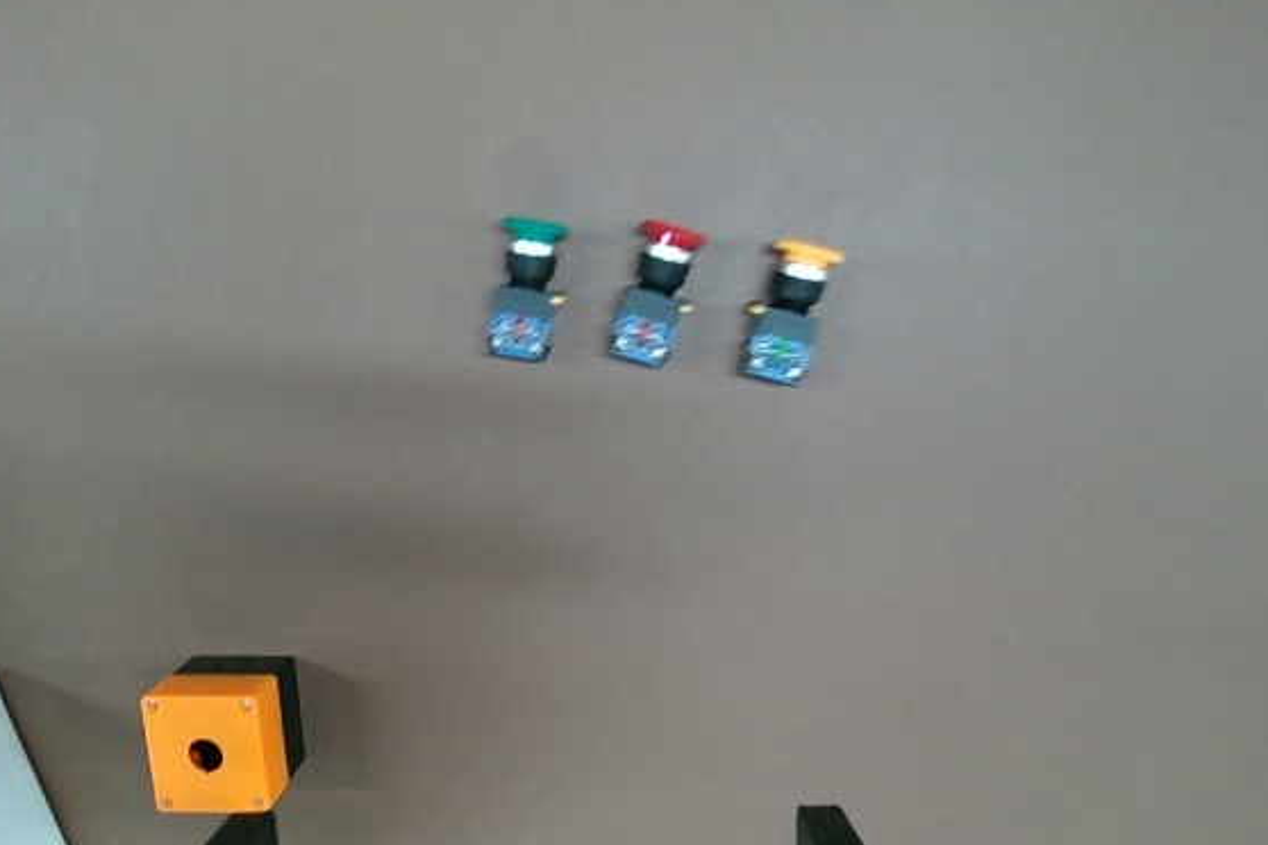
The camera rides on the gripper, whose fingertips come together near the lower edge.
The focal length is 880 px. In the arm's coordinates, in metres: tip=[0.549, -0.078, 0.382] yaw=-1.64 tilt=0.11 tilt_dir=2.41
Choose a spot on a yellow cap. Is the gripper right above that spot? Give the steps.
Yellow cap: at (801, 251)
Going straight down, the gripper lands at: (616, 471)
Gap right in the image ≈ 0.104 m
Gap up in the image ≈ 0.128 m
Image right, in the arm's axes = (cos(yaw), sin(yaw)) = (cos(-1.64), sin(-1.64)) = (-0.069, -0.998)
Image up, in the arm's axes = (-sin(yaw), cos(yaw)) = (0.998, -0.069)
Move = gap right × image right + gap up × image up = 0.104 × (-0.069, -0.998) + 0.128 × (0.998, -0.069) = (0.121, -0.113) m
Target = tip + move = (0.549, -0.078) + (0.121, -0.113) = (0.670, -0.191) m
Distance to move = √(0.121² + (-0.113)²) = 0.166 m
Lined up (within 0.02 m)? 0.166 ≥ 0.02, so no
